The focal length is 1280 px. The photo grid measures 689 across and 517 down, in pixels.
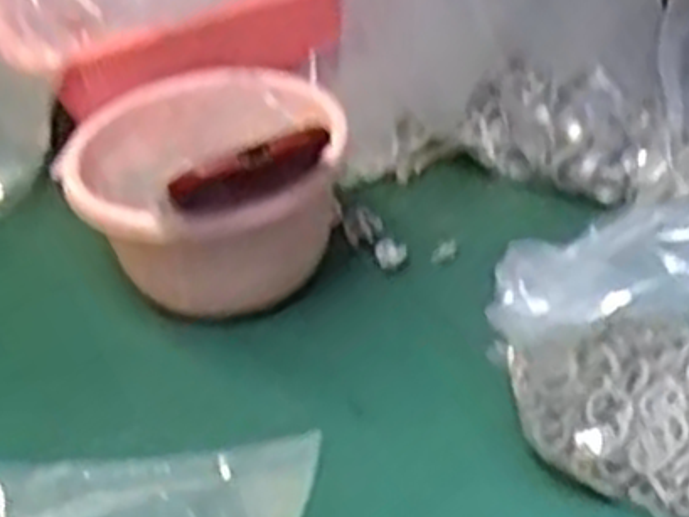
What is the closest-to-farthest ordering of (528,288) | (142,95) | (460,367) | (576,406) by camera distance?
(528,288) < (576,406) < (460,367) < (142,95)

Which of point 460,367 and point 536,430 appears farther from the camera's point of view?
point 460,367

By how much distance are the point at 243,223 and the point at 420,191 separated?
176 mm

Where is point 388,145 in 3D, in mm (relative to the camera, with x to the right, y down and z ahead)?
(27, -69, 781)

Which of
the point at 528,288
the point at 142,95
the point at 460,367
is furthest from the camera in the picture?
the point at 142,95

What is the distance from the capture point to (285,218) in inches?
25.02

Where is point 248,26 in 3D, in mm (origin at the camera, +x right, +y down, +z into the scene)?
(-59, -143, 796)

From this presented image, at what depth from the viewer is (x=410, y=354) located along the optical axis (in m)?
0.655

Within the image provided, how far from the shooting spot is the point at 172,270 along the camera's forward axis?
638 mm

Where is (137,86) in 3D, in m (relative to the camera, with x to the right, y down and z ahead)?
(-0.116, -0.097, 0.734)

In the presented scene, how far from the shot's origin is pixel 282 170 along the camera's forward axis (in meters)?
0.613

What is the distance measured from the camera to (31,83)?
78.9 centimetres

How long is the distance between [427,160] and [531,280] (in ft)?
1.012

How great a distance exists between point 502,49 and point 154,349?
0.907ft

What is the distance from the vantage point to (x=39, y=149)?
78.3 cm

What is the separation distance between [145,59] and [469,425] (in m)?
0.327

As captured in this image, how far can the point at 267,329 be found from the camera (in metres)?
0.696

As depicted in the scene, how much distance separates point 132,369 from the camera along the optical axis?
0.689 metres

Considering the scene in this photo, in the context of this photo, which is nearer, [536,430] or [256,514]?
[256,514]

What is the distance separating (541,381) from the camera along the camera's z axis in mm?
579

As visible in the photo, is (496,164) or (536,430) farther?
(496,164)

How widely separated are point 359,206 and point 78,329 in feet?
0.569

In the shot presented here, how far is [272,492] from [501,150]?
0.337 metres
